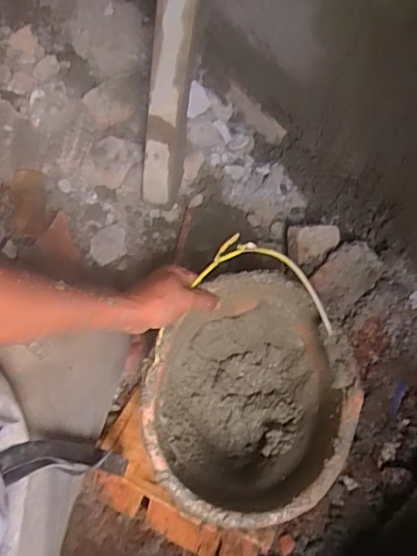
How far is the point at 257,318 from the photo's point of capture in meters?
0.688

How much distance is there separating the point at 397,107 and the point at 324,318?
39.0cm

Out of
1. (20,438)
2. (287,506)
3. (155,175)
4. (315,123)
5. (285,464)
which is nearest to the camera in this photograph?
(20,438)

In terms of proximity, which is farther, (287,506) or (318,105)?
(318,105)

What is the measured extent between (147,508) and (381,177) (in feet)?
2.049

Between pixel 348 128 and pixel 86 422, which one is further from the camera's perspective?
pixel 348 128

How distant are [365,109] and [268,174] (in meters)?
0.206

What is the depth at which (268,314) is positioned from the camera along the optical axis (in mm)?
686

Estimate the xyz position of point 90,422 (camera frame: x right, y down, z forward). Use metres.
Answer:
(-0.140, 0.170, 0.596)

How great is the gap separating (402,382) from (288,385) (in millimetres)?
196

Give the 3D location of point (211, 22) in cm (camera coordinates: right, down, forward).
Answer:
(0.6, -47.8, 91.9)

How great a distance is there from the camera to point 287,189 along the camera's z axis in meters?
0.906

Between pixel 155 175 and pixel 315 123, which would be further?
pixel 315 123

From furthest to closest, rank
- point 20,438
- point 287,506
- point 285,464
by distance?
point 285,464 → point 287,506 → point 20,438

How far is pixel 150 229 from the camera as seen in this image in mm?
882

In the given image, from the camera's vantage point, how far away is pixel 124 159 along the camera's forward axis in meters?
0.890

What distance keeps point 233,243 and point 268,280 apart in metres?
0.063

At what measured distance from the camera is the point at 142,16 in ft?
3.168

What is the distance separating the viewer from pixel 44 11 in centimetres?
98.6

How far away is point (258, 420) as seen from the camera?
67.3cm

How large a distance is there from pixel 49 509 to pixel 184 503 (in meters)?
0.137

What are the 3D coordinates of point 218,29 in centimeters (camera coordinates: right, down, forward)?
(1.9, -46.0, 90.9)

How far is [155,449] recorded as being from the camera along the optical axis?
1.799ft
